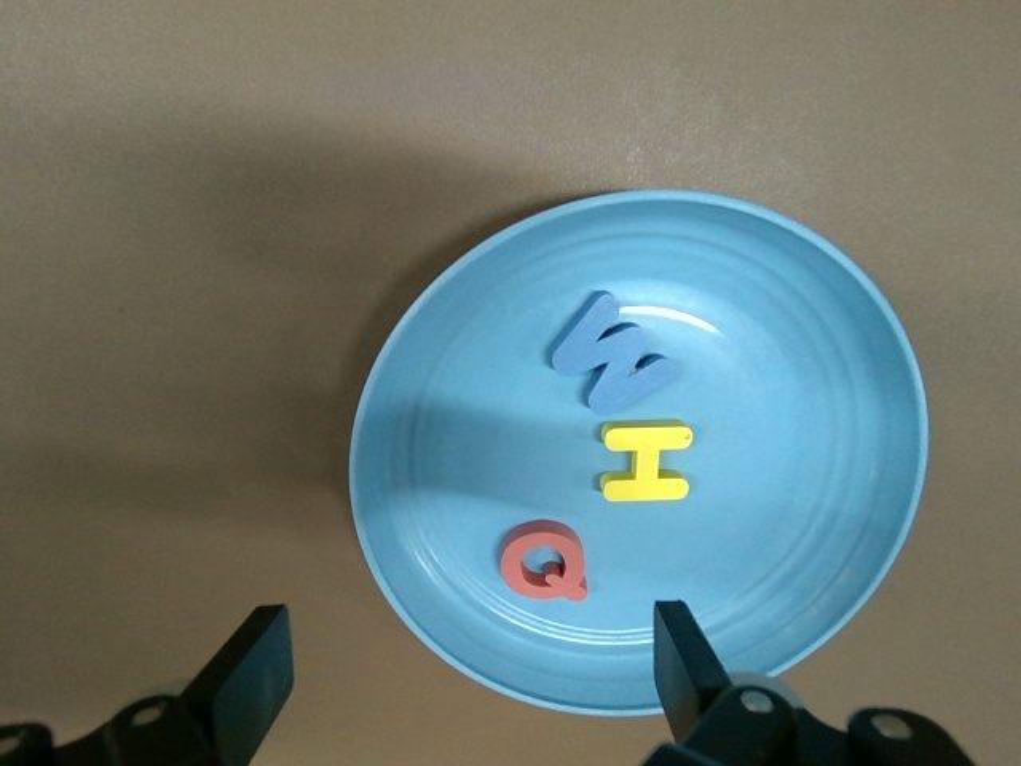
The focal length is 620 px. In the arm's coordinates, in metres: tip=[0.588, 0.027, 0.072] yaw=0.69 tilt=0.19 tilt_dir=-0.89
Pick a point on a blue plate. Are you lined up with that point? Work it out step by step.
Blue plate: pixel (800, 394)
Where the gripper would land: (483, 489)
Gap right in the picture ~ 0.115 m
Gap up in the picture ~ 0.036 m
Picture right, in the arm's axes = (cos(yaw), sin(yaw)) = (cos(0.69), sin(0.69)) = (0.771, 0.637)
Picture up, in the arm's axes = (-sin(yaw), cos(yaw)) = (-0.637, 0.771)
Move = gap right * picture right + gap up * picture up = 0.115 * (0.771, 0.637) + 0.036 * (-0.637, 0.771) = (0.066, 0.101) m
Goal = tip + move = (0.588, 0.027) + (0.066, 0.101) = (0.654, 0.128) m
Distance to move = sqrt(0.066**2 + 0.101**2) = 0.121 m
Lined up (within 0.02 m)? 0.121 >= 0.02, so no
